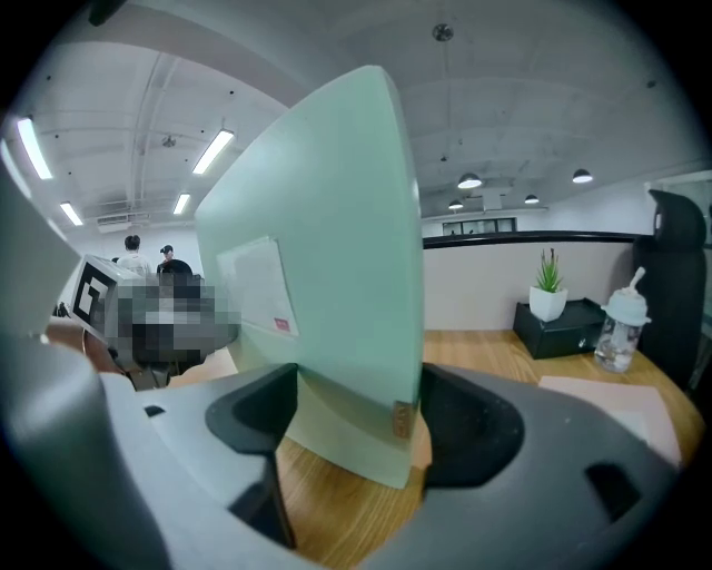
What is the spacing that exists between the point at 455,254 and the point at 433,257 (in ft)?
0.190

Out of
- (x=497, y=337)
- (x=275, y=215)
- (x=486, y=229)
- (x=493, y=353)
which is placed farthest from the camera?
(x=486, y=229)

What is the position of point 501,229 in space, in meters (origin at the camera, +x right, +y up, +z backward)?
(4.816, 1.684, -4.394)

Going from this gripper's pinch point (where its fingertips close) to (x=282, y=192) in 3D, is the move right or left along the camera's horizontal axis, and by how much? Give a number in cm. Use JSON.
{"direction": "left", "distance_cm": 2.5}

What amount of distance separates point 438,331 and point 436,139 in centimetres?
409.2

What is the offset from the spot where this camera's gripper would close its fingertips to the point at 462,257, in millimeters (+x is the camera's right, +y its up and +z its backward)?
(279, 112, -277)

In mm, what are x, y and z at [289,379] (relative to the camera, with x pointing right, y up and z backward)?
(-34, -51, -76)

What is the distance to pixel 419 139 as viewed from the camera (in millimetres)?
2732

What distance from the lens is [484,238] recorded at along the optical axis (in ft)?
1.155

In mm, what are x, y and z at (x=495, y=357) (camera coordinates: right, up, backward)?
(302, -166, -281)

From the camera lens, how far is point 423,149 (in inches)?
118.21

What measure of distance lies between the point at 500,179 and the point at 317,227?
6330mm

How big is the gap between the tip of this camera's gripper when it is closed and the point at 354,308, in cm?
6.1

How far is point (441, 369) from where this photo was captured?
0.221 ft

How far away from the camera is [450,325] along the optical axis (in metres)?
0.431

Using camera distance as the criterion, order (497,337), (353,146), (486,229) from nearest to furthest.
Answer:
(353,146), (497,337), (486,229)

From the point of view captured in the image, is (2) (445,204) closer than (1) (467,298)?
No

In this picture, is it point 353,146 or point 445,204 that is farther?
point 445,204

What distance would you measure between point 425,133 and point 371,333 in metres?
4.112

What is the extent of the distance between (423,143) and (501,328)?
403.2 centimetres

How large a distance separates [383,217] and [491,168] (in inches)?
221.67

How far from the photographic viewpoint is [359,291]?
0.197ft

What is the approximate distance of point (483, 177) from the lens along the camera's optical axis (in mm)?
3622

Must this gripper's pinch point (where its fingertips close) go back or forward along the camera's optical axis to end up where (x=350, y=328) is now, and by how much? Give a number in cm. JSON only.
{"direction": "back", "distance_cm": 4.1}

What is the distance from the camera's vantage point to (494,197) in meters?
4.117

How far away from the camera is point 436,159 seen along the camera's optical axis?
3254 mm

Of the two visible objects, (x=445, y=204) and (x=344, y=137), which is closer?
(x=344, y=137)
